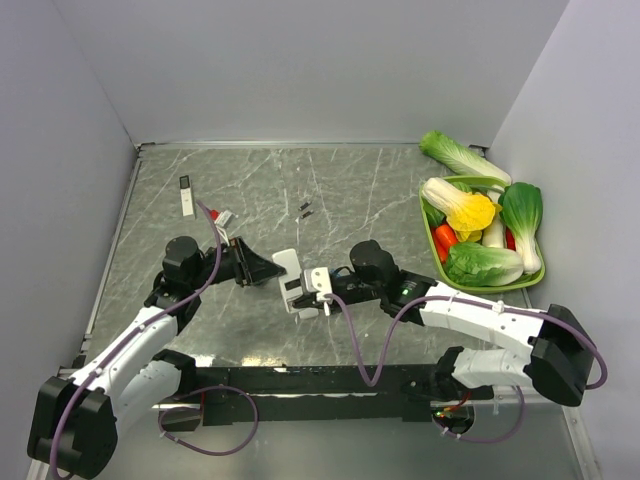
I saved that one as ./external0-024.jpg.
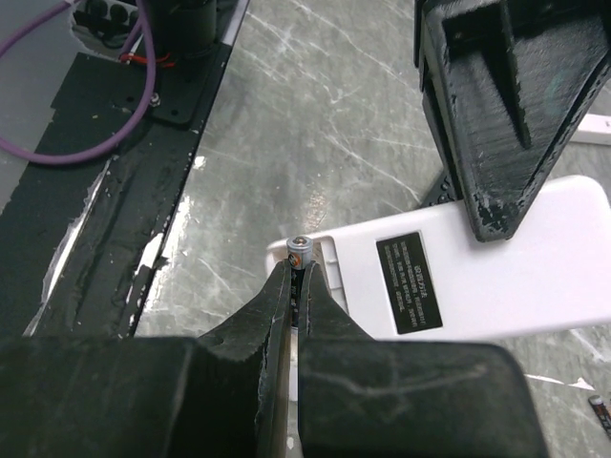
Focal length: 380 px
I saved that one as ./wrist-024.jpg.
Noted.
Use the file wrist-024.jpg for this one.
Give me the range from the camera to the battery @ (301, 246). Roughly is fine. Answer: 14 cm.
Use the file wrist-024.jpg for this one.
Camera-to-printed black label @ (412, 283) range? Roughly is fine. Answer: 14 cm.
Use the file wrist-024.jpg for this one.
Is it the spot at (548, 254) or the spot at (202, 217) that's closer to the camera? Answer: The spot at (548, 254).
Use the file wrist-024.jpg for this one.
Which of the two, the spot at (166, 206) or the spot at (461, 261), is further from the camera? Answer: The spot at (166, 206).
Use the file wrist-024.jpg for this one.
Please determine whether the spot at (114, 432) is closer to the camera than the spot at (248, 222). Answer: Yes.
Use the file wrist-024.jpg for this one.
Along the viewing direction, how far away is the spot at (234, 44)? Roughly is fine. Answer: 40 cm.
